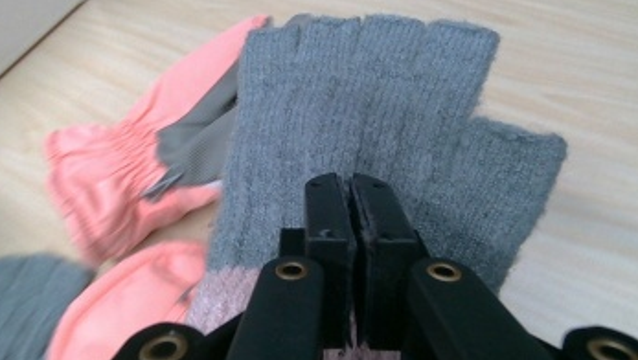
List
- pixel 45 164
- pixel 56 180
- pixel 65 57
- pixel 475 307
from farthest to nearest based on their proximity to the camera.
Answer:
pixel 65 57 > pixel 45 164 > pixel 56 180 > pixel 475 307

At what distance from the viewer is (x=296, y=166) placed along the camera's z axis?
0.133 m

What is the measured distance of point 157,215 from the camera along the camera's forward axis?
0.758 ft

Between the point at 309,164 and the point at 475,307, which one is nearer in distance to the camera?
the point at 475,307

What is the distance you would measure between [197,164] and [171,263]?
64 mm

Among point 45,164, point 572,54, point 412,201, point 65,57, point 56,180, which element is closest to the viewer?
point 412,201

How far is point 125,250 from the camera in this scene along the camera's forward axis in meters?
0.233

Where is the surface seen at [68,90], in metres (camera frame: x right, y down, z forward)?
(-0.211, -0.075, 0.327)

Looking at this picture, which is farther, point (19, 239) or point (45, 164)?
point (45, 164)

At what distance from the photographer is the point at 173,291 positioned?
0.598 ft

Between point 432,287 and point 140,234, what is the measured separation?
0.208 meters

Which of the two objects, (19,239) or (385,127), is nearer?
(385,127)

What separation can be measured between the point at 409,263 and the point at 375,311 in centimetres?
1.1

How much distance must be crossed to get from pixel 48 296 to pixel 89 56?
212 millimetres

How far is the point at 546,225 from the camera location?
214 millimetres

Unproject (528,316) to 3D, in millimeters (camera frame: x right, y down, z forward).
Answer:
(100, 66, 195)

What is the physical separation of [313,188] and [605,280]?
0.580ft

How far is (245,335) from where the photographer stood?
0.181ft

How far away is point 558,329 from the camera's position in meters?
0.191

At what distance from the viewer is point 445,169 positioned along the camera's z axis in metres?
0.115

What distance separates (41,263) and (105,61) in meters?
0.178

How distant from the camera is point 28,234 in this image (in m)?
0.266

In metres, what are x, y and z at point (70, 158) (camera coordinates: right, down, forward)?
(-0.147, -0.012, 0.229)
